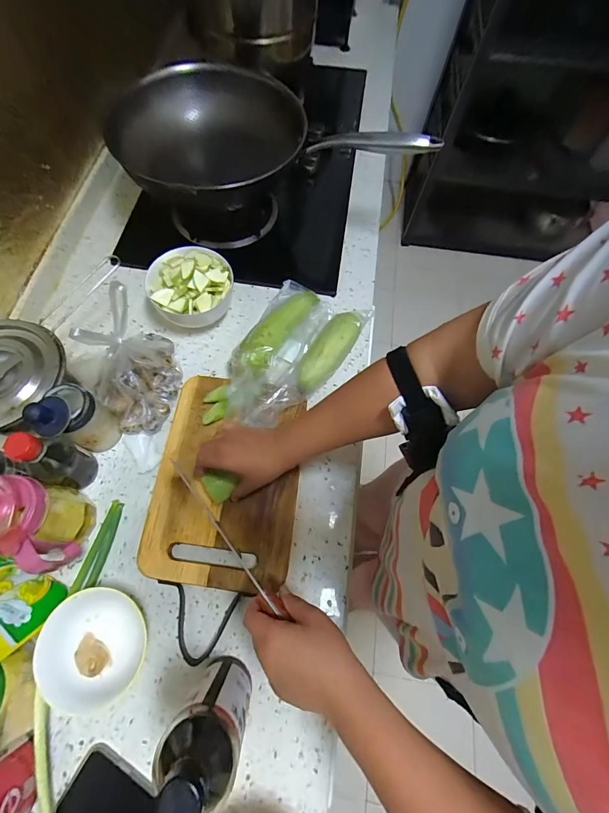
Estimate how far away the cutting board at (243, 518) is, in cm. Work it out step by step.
Opposite edges: (217, 377), (217, 589)
True span ≈ 31.2 cm
Span in the image = 589 - 377 = 212 px
Focal length ≈ 350 px
Depth = focal length · true span / span in the image = 350 · 31.2 / 212 = 51.5 cm
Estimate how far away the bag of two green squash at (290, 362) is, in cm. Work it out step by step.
Opposite edges: (318, 296), (226, 418)
True span ≈ 24.6 cm
Span in the image = √((318 - 226)² + (418 - 296)²) = 153 px
Depth = focal length · true span / span in the image = 350 · 24.6 / 153 = 56.3 cm
